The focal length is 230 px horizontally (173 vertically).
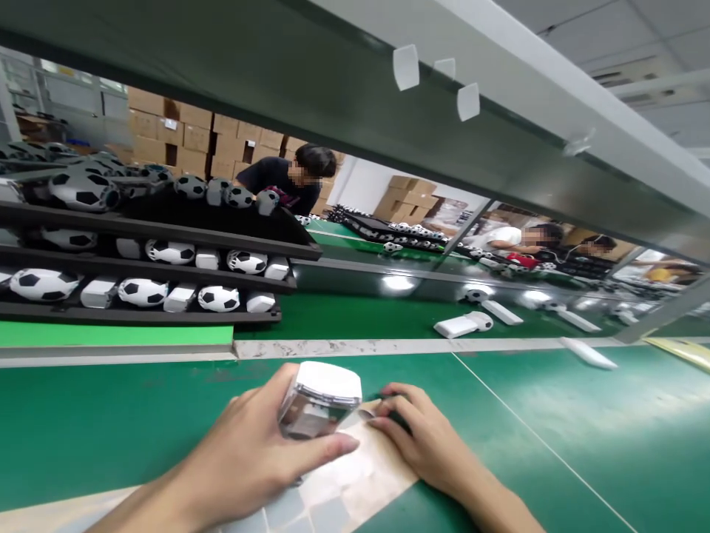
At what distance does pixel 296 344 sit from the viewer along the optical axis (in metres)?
0.38

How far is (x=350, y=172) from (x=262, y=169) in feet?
17.45

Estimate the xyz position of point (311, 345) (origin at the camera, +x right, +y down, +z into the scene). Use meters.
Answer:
(-0.075, 0.178, 0.385)

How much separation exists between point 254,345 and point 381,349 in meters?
0.23

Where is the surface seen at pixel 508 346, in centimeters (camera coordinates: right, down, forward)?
(36.4, 25.7, 64.3)

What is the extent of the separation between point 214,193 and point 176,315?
342 mm

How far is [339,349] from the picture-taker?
40.5cm

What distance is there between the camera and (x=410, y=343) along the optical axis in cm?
49.7

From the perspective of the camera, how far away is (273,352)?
0.34 meters

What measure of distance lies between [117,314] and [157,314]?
0.05m

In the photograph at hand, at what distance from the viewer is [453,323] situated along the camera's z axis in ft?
1.97

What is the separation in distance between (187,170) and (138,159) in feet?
3.28

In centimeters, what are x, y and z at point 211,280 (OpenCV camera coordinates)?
(-20.8, 2.7, 30.1)

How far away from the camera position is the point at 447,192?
6.88 meters

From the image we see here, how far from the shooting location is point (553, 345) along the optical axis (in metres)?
0.73

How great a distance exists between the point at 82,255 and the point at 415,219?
22.058ft

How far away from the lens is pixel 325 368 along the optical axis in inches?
6.46

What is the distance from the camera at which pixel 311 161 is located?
3.452 feet
